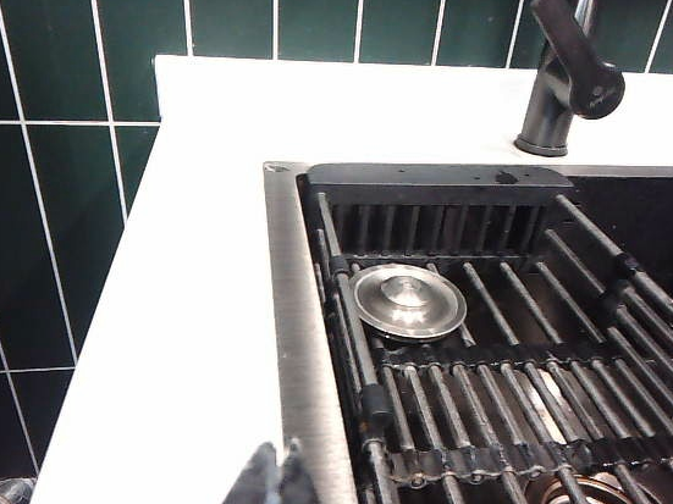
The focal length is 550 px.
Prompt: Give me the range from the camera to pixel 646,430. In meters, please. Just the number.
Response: 0.324

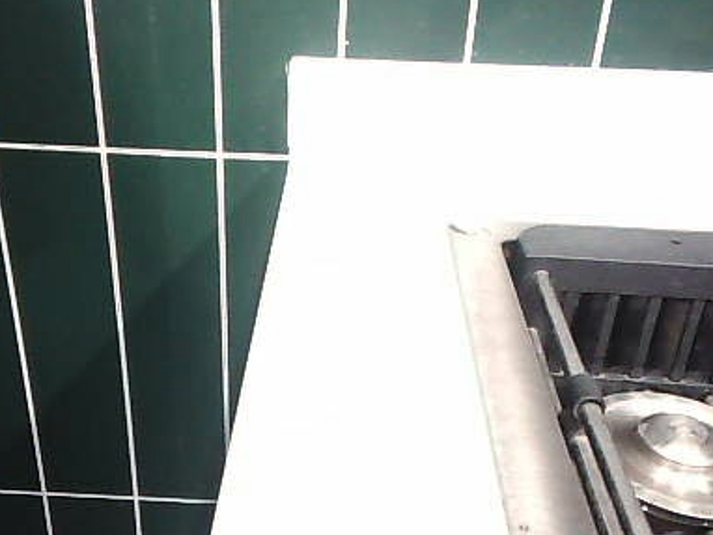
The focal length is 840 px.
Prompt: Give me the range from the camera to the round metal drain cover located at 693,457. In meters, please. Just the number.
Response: 0.368

